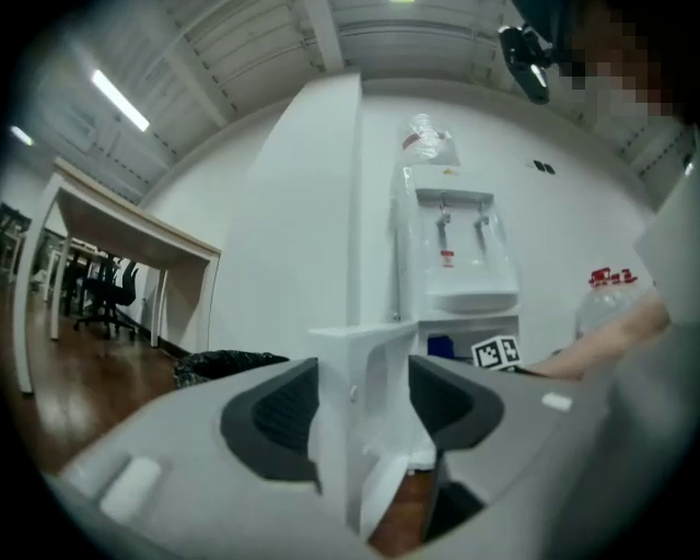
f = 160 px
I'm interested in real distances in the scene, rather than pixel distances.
how far away is the spot at x=364, y=182 from the spot at x=465, y=277
70.4 cm
Check whether the distance from the camera to the spot at x=364, y=182 exceeds 100 cm. Yes or no?
no
Pick the farther one: the spot at x=465, y=277 or the spot at x=376, y=189.
the spot at x=376, y=189
Please give distance of the spot at x=451, y=373 from the spot at x=412, y=246.
34.5 cm
How far would I have to move to get from the spot at x=269, y=330 to the spot at x=376, y=189 in a straight line?
77.7 cm
how far away is the spot at x=368, y=211 from the camera in this shot
75.0 cm
does the spot at x=269, y=330 sit closer to the lens than the spot at x=451, y=373 does
Yes or no?
no
